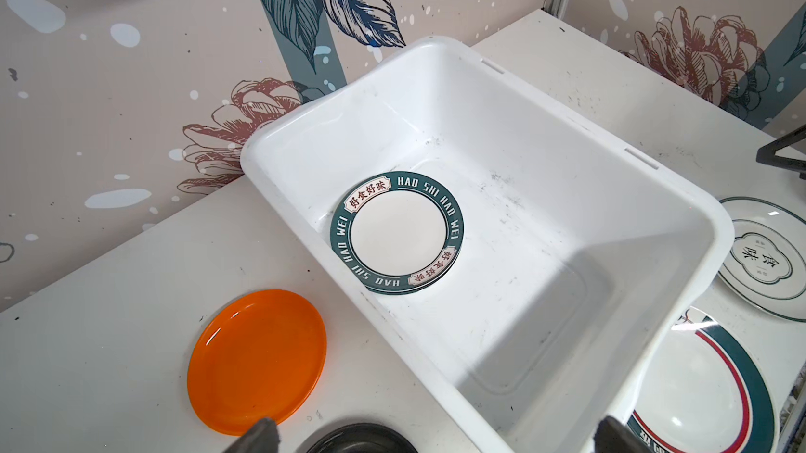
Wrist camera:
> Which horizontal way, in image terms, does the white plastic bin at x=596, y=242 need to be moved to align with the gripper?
left
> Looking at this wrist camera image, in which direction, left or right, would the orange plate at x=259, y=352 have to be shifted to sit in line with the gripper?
right
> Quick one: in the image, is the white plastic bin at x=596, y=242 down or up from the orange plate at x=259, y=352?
up
